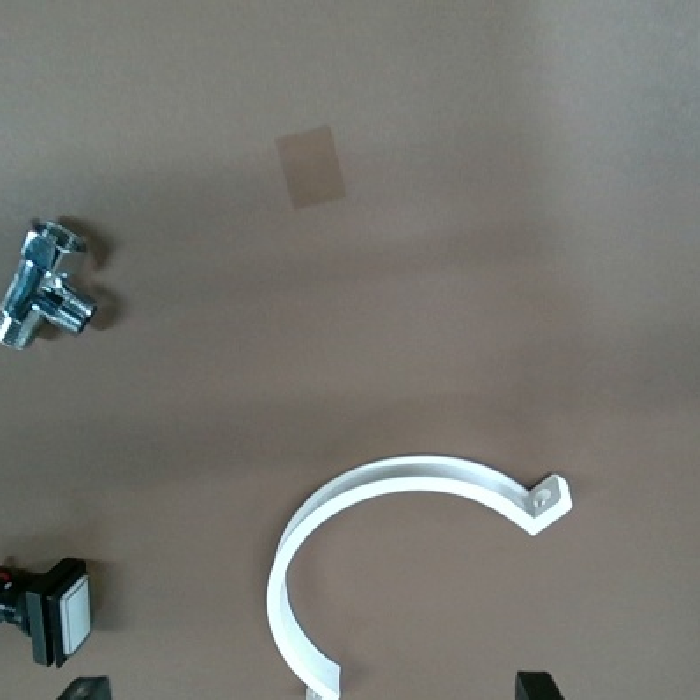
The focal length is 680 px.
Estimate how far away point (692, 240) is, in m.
0.299
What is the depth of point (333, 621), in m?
0.389
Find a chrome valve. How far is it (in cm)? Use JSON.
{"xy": [39, 291], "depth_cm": 29.9}
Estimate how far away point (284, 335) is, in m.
0.320
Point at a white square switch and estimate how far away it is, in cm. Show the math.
Pixel: (46, 609)
Edge pixels: (25, 569), (35, 662)
Span in pixels = sqrt((35 - 25)**2 + (662 - 569)**2) = 94 px
Actual span ~ 5.1 cm
Distance from the camera = focal length * actual span / span in pixels = 680 * 5.1 / 94 = 36.9 cm
